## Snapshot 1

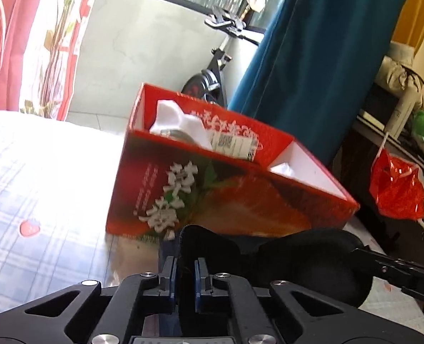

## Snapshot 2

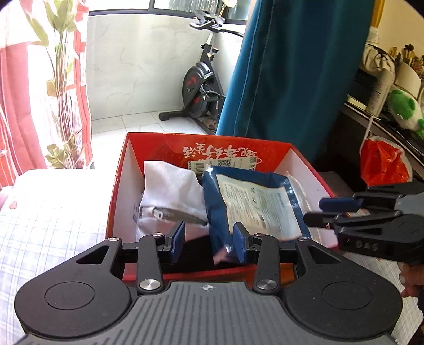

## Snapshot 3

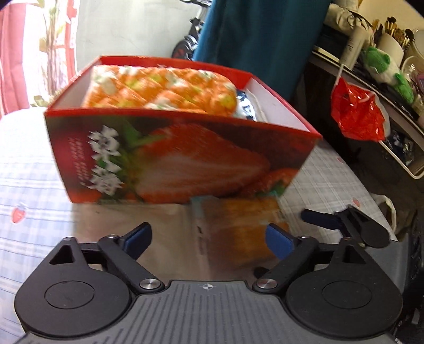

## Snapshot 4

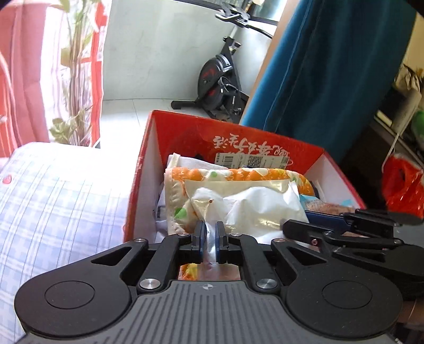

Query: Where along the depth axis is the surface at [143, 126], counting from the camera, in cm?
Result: about 138.2 cm
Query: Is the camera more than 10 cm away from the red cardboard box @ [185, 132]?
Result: yes
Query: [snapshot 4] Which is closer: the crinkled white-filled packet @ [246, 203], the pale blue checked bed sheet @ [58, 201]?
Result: the crinkled white-filled packet
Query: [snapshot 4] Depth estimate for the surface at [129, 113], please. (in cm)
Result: about 146.4 cm
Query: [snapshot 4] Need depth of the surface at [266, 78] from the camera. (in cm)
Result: about 36.2 cm
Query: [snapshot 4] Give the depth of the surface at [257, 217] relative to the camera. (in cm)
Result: about 17.5 cm
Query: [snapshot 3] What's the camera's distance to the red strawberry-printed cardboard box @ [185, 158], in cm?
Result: about 19.5 cm
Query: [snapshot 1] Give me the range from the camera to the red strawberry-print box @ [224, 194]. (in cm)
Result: about 27.3 cm
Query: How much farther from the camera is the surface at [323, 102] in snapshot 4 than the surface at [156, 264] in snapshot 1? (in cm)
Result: 7.7 cm
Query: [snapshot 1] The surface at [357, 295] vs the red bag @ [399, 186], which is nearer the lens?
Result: the surface at [357, 295]
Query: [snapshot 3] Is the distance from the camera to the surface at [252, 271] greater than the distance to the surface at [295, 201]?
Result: no
